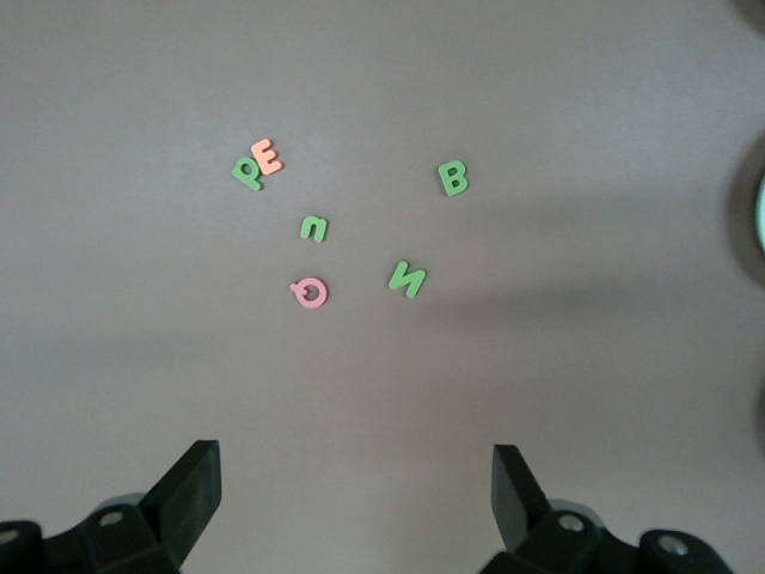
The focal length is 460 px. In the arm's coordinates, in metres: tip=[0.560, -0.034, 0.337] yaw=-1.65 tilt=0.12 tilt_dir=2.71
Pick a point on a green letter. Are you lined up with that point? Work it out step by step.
Green letter: pixel (402, 278)
Going straight down, the gripper lands at: (389, 288)
Offset right in the picture: about 0.013 m
Offset up in the picture: about 0.012 m
Picture right, in the arm's axes = (cos(yaw), sin(yaw)) = (cos(-1.65), sin(-1.65)) = (-0.079, -0.997)
Picture up, in the arm's axes = (-sin(yaw), cos(yaw)) = (0.997, -0.079)
Move = offset right * picture right + offset up * picture up = 0.013 * (-0.079, -0.997) + 0.012 * (0.997, -0.079) = (0.011, -0.014) m
New position = tip + move = (0.560, -0.034) + (0.011, -0.014) = (0.571, -0.048) m
Length of the move = sqrt(0.011^2 + (-0.014)^2) = 0.018 m
Lined up (within 0.02 m)? 0.018 < 0.02, so yes
